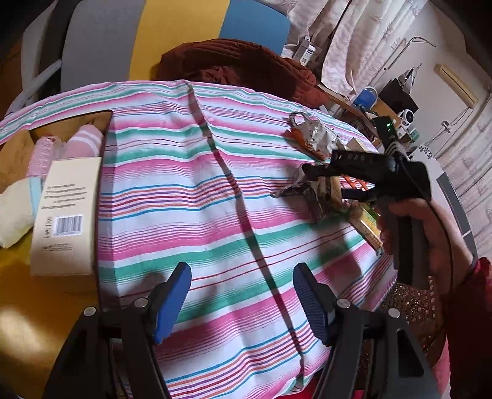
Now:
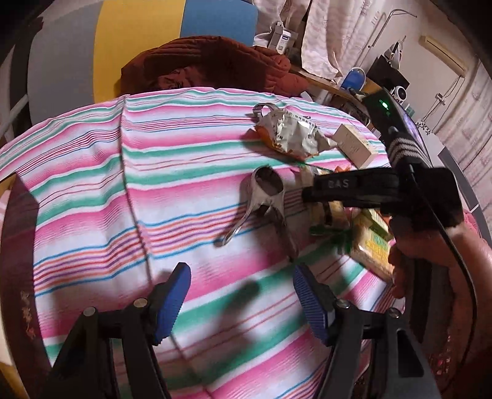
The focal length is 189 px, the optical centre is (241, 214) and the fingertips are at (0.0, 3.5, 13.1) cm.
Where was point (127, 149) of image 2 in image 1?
[208, 123]
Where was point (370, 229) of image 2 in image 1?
[366, 211]
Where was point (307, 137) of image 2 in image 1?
[331, 143]
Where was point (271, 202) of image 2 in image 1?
[309, 184]
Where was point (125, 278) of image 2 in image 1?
[215, 210]
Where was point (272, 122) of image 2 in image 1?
[309, 127]
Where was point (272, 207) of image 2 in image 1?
[309, 187]
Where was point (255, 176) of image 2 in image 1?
[302, 166]
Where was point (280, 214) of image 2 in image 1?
[314, 193]
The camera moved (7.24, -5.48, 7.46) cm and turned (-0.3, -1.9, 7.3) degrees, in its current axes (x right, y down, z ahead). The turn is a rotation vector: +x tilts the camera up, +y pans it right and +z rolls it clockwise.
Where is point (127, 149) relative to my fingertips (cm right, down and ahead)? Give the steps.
Same point in image 1: (208, 123)
Lens distortion: too large to triangulate
Estimated depth: about 17.8 cm
Right of the camera: about -13.0 cm
Down from the camera: about -7.4 cm
Offset = (right, down, depth) - fingertips = (-13.0, -7.4, 17.8) - (0.0, 3.5, 13.1) = (-13.0, -10.9, 4.7) cm
Between the fingers? no
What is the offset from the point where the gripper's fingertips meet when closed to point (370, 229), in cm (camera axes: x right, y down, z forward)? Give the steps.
Same point in image 1: (366, 211)
Lens distortion: too large to triangulate
Estimated depth: about 20.9 cm
Right of the camera: about 17.2 cm
Down from the camera: about 2.0 cm
Offset = (right, down, depth) - fingertips = (17.2, 2.0, 20.9) - (0.0, 3.5, 13.1) = (17.2, -1.5, 7.8) cm
Between the fingers? no
